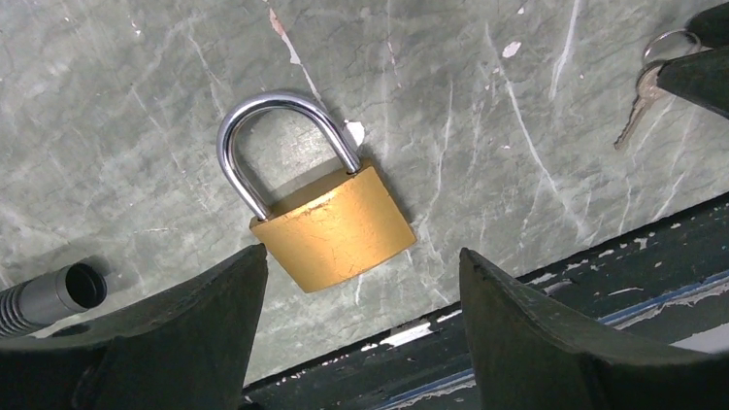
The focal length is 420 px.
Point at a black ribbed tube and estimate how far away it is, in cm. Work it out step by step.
Pixel: (32, 300)
Opposite edges: (25, 282), (43, 327)
Size in the image = √((43 - 25)² + (327 - 282)²) = 48 px
Physical size ≈ 2.3 cm
Distance = focal length × physical size / size in the image = 420 × 2.3 / 48 = 20.1 cm
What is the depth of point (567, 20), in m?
0.177
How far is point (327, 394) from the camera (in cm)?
29.5
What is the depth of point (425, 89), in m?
0.186
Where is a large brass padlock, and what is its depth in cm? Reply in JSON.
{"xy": [333, 225], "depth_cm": 19.8}
